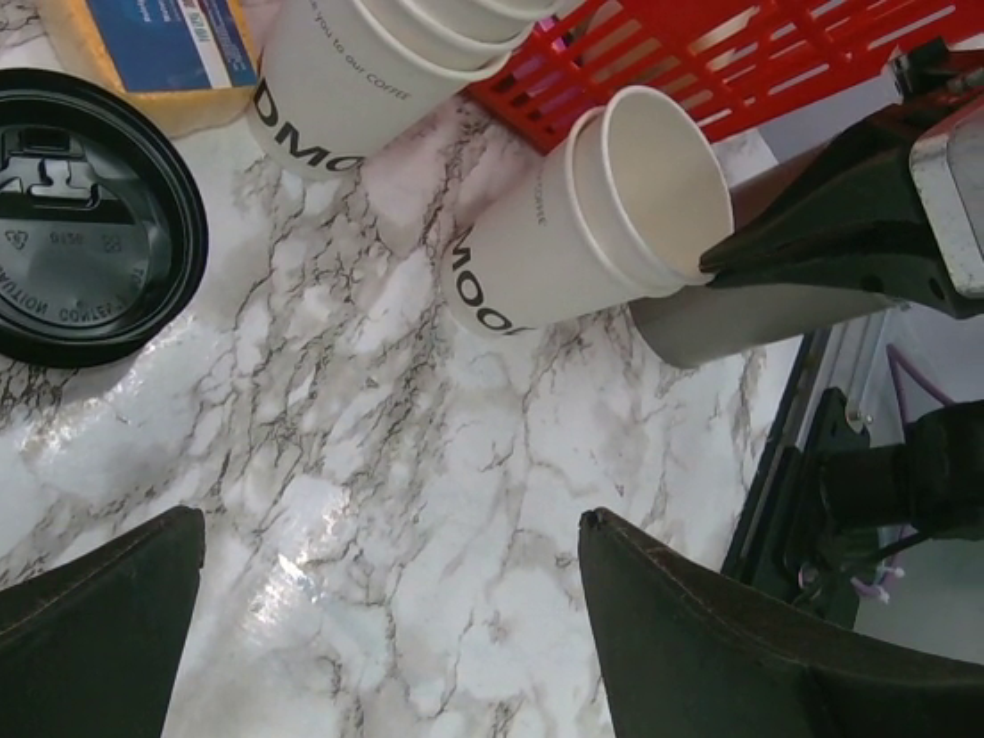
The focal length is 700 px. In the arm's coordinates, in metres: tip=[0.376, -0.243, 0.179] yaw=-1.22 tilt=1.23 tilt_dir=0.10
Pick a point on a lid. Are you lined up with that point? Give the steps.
Lid: pixel (54, 221)
Where the gripper would land if it went straight down: (178, 576)
Error right in the image ≈ -0.065 m
Error up in the image ≈ 0.114 m
Image right, in the arm's axes = (cos(yaw), sin(yaw)) = (cos(-1.22), sin(-1.22)) = (0.344, -0.939)
Image up, in the arm's axes = (-sin(yaw), cos(yaw)) = (0.939, 0.344)
Move = error right × image right + error up × image up = -0.065 × (0.344, -0.939) + 0.114 × (0.939, 0.344) = (0.085, 0.100) m
New position = tip + move = (0.376, -0.243) + (0.085, 0.100) = (0.461, -0.143) m
Distance to move = √(0.085² + 0.100²) = 0.131 m
Lined up (within 0.02 m)? 0.131 ≥ 0.02, so no
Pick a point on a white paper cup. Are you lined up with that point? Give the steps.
White paper cup: pixel (344, 88)
Where the gripper would land if it went straight down: (178, 576)
Error right in the image ≈ 0.025 m
Error up in the image ≈ 0.186 m
Image right, in the arm's axes = (cos(yaw), sin(yaw)) = (cos(-1.22), sin(-1.22)) = (0.344, -0.939)
Image up, in the arm's axes = (-sin(yaw), cos(yaw)) = (0.939, 0.344)
Move = error right × image right + error up × image up = 0.025 × (0.344, -0.939) + 0.186 × (0.939, 0.344) = (0.183, 0.041) m
New position = tip + move = (0.376, -0.243) + (0.183, 0.041) = (0.559, -0.202) m
Distance to move = √(0.183² + 0.041²) = 0.188 m
Lined up (within 0.02 m)? 0.188 ≥ 0.02, so no
